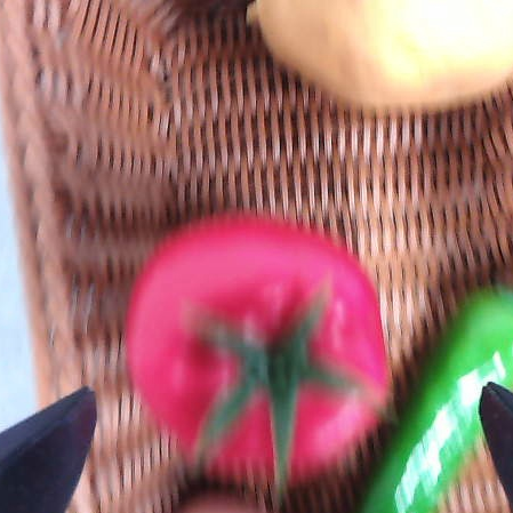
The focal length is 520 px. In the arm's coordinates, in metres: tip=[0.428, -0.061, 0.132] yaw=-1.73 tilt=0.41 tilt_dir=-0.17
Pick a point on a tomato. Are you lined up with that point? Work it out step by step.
Tomato: at (259, 349)
Spot straight below the gripper: (294, 385)
Error right in the picture ≈ -0.010 m
Error up in the picture ≈ 0.011 m
Picture right, in the arm's axes = (cos(yaw), sin(yaw)) = (cos(-1.73), sin(-1.73)) = (-0.159, -0.987)
Picture up, in the arm's axes = (-sin(yaw), cos(yaw)) = (0.987, -0.159)
Move = error right * picture right + error up * picture up = -0.010 * (-0.159, -0.987) + 0.011 * (0.987, -0.159) = (0.012, 0.008) m
Target = tip + move = (0.428, -0.061) + (0.012, 0.008) = (0.440, -0.053) m
Distance to move = sqrt(0.012^2 + 0.008^2) = 0.014 m
Lined up (within 0.02 m)? 0.014 < 0.02, so yes
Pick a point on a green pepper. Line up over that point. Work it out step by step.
Green pepper: at (454, 417)
Spot straight below the gripper: (294, 385)
Error right in the picture ≈ 0.058 m
Error up in the picture ≈ -0.018 m
Picture right, in the arm's axes = (cos(yaw), sin(yaw)) = (cos(-1.73), sin(-1.73)) = (-0.159, -0.987)
Picture up, in the arm's axes = (-sin(yaw), cos(yaw)) = (0.987, -0.159)
Move = error right * picture right + error up * picture up = 0.058 * (-0.159, -0.987) + (-0.018) * (0.987, -0.159) = (-0.027, -0.054) m
Target = tip + move = (0.428, -0.061) + (-0.027, -0.054) = (0.401, -0.115) m
Distance to move = sqrt((-0.027)^2 + (-0.054)^2) = 0.060 m
Lined up already (within 0.02 m)? 0.060 >= 0.02, so no
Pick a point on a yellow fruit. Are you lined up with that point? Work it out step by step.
Yellow fruit: at (402, 46)
Spot straight below the gripper: (294, 385)
Error right in the picture ≈ 0.034 m
Error up in the picture ≈ 0.100 m
Picture right, in the arm's axes = (cos(yaw), sin(yaw)) = (cos(-1.73), sin(-1.73)) = (-0.159, -0.987)
Picture up, in the arm's axes = (-sin(yaw), cos(yaw)) = (0.987, -0.159)
Move = error right * picture right + error up * picture up = 0.034 * (-0.159, -0.987) + 0.100 * (0.987, -0.159) = (0.093, -0.049) m
Target = tip + move = (0.428, -0.061) + (0.093, -0.049) = (0.521, -0.110) m
Distance to move = sqrt(0.093^2 + (-0.049)^2) = 0.105 m
Lined up (within 0.02 m)? 0.105 >= 0.02, so no
